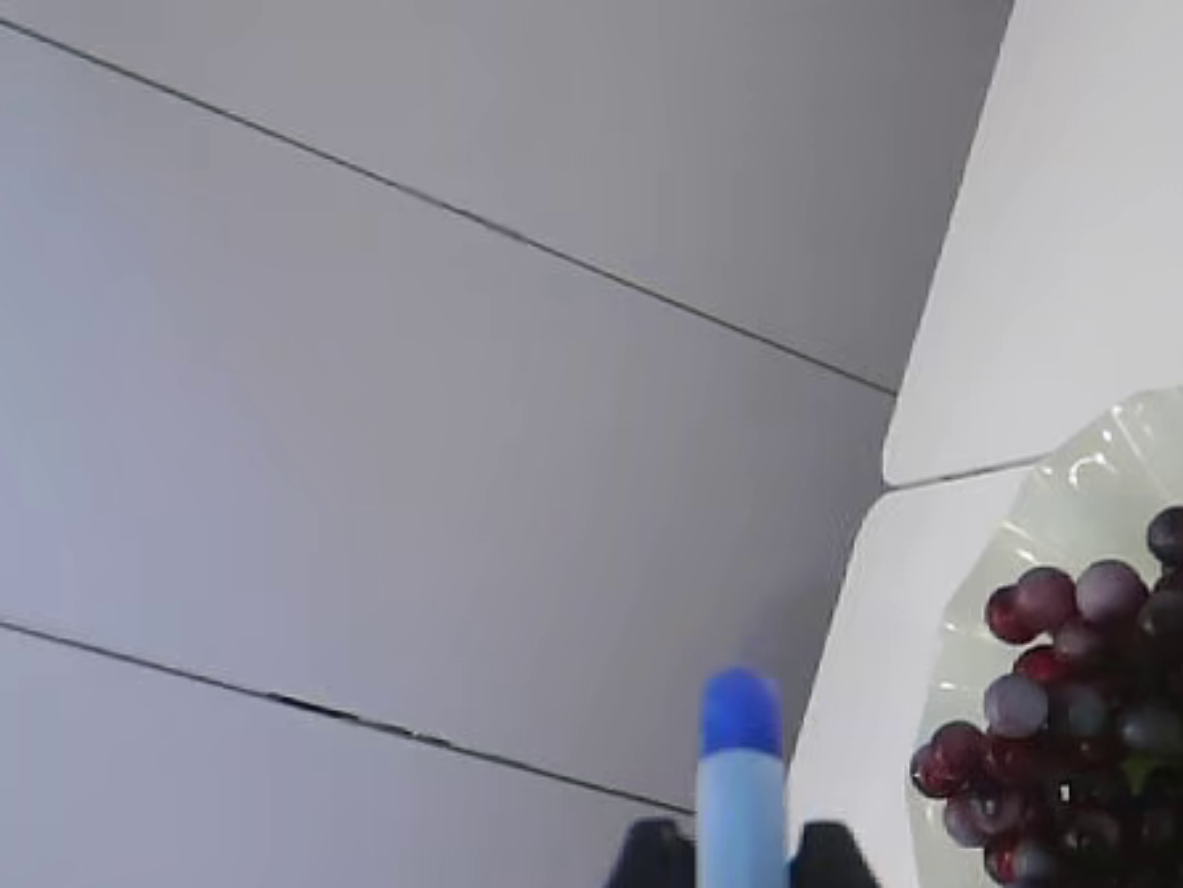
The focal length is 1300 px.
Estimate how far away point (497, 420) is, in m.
1.08
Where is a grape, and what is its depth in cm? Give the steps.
Location: (1107, 589)
Edges: (1078, 592), (1147, 592)
Size in the image = 1147 - 1078 = 69 px
Physical size ≈ 1.9 cm
Distance = focal length · physical size / size in the image = 1300 · 1.9 / 69 = 35.8 cm
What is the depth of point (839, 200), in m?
1.20
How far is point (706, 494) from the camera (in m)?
1.14
